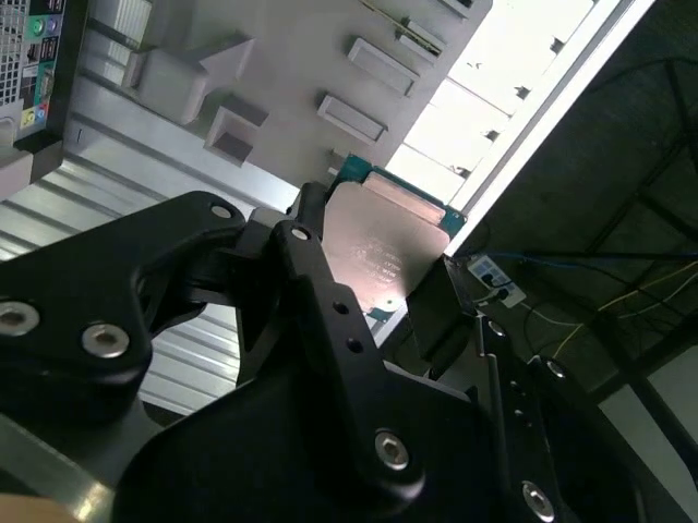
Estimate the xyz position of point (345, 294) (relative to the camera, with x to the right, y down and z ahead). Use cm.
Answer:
(0.0, 0.7, 9.1)

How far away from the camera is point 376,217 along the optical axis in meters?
0.138

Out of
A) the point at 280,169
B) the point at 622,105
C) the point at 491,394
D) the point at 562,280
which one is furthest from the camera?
the point at 562,280

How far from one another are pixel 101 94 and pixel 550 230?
4.153ft

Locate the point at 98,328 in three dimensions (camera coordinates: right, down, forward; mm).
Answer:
(-35, 10, 61)

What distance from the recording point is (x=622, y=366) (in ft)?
4.222

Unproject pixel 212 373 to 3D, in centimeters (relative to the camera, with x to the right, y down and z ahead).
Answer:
(-16.7, 14.1, 53.1)

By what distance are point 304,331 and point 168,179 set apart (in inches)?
14.32

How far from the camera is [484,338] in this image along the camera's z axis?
11.0 centimetres

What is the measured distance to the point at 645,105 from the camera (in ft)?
3.676

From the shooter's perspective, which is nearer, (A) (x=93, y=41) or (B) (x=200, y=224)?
(B) (x=200, y=224)

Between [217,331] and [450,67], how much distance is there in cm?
36.5

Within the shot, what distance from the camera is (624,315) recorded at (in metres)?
1.478

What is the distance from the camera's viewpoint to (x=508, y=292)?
1.422m

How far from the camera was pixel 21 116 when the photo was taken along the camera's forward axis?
321 mm

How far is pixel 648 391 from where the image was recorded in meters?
1.167

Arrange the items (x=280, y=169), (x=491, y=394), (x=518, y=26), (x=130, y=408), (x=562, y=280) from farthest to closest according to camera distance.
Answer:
1. (x=562, y=280)
2. (x=280, y=169)
3. (x=518, y=26)
4. (x=491, y=394)
5. (x=130, y=408)

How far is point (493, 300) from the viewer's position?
57.27 inches

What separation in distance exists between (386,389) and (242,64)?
330 mm

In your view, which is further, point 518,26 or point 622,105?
point 622,105

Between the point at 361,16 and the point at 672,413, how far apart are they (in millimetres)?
1270

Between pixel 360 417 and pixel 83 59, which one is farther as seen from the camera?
pixel 83 59

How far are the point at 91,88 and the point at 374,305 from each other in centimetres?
33.9
